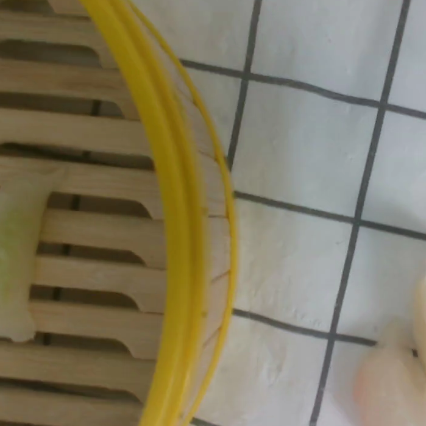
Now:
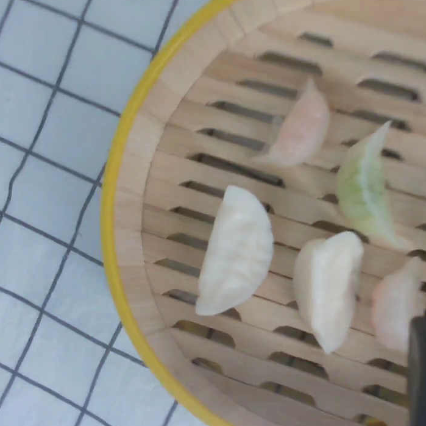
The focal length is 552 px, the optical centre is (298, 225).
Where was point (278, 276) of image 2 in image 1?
out of view
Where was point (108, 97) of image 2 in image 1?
out of view
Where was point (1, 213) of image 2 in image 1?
out of view
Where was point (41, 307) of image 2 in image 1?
out of view
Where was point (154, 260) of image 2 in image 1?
out of view
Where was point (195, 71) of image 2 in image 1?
out of view
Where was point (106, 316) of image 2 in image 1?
out of view
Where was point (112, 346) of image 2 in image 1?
out of view
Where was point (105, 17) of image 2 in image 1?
out of view
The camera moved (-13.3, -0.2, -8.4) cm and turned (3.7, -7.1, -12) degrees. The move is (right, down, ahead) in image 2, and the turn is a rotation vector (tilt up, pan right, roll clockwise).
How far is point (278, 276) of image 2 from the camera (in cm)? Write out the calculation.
Same point in image 1: out of view, so can't triangulate
Depth ≈ 26.8 cm
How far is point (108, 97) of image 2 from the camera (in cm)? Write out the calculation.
Same point in image 1: out of view, so can't triangulate
Depth ≈ 31.1 cm
